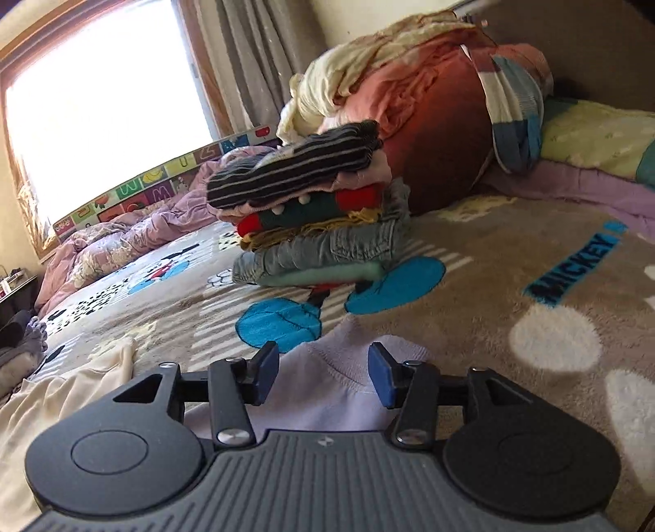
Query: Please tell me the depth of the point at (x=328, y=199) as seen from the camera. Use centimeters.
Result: Roughly 25.8 cm.
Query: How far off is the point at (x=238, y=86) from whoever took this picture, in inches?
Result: I'd estimate 63.9 in.
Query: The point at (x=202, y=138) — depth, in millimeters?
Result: About 1688 mm from the camera.
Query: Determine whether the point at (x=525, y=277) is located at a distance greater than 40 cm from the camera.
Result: no
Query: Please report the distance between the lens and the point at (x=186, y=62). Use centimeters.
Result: Roughly 147.7 cm.
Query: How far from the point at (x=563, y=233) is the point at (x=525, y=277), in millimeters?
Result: They're about 107 mm apart.
